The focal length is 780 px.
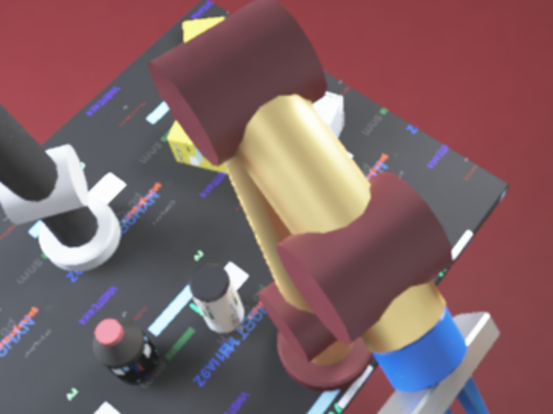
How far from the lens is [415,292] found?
24.49 inches

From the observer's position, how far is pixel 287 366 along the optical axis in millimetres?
1049

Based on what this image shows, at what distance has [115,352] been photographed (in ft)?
3.27

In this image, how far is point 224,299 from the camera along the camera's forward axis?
39.70 inches

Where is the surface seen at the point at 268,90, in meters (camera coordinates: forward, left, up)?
(0.608, 0.005, 0.091)

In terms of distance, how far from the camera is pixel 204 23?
4.366 ft

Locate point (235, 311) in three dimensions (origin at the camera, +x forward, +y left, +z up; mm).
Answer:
(1066, 53, -139)

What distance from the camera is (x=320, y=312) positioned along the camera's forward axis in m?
0.66

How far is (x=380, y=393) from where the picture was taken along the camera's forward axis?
71.45 inches

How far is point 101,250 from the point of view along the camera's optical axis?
1.15 meters

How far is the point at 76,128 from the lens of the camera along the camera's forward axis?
129.3cm

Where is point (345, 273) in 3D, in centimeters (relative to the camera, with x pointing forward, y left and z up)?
(59.5, -5.3, -5.0)
